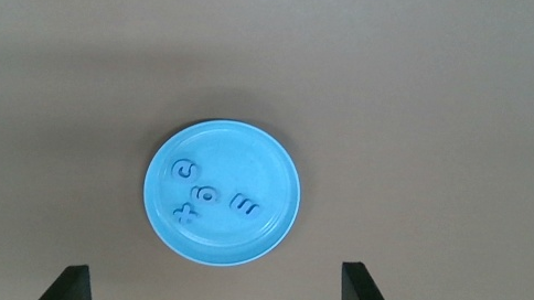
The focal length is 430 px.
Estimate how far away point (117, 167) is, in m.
0.556
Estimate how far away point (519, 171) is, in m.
0.568
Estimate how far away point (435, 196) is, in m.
0.574
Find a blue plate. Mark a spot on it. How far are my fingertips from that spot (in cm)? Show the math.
Where the fingertips would meet: pixel (215, 270), depth ≈ 16.4 cm
Blue plate: pixel (221, 184), depth ≈ 56.1 cm
Forward = object depth - fingertip depth = 56.1 - 16.4 = 39.7 cm
Right of the fingertips ≈ -1.9 cm
Down from the fingertips ≈ 3.1 cm
Distance = √(forward² + right² + down²) = √(39.7² + (-1.9)² + 3.1²) = 39.9 cm
